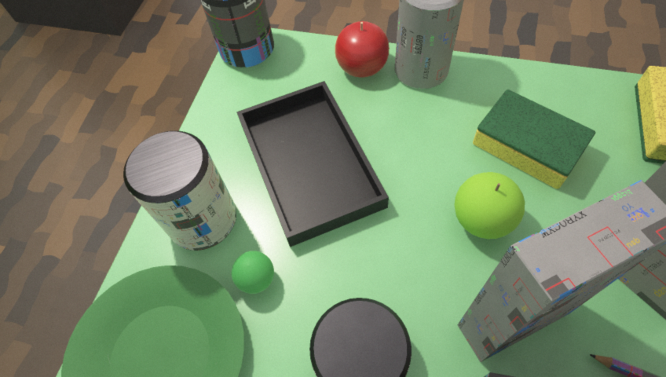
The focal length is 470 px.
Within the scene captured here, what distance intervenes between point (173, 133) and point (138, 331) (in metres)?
0.187

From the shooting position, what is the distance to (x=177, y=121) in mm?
1532

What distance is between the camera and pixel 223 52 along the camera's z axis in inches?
23.01

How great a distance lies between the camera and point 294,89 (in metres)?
0.581

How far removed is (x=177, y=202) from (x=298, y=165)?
0.162 metres

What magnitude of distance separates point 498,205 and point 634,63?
1460mm

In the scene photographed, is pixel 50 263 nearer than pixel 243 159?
No

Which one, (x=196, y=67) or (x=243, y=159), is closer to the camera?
(x=243, y=159)

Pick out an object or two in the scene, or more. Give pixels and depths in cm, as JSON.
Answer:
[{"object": "tray", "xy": [311, 163], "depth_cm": 52.0}, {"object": "sponge", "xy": [532, 138], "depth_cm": 48.4}, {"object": "can", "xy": [181, 189], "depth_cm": 38.7}, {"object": "ball", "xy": [252, 272], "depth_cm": 42.3}]

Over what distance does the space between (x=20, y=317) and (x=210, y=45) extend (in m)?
1.050

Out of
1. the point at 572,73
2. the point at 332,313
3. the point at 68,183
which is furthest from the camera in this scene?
the point at 68,183

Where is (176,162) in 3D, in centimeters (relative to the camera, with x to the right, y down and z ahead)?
(-13.4, -2.2, 40.1)

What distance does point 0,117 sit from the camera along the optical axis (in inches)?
62.54

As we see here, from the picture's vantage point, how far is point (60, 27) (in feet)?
5.871

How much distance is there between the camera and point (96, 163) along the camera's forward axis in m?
1.466

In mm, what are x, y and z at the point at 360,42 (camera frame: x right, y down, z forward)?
(31, -167, 534)

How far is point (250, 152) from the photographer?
1.759 feet

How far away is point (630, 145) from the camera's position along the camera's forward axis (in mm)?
510
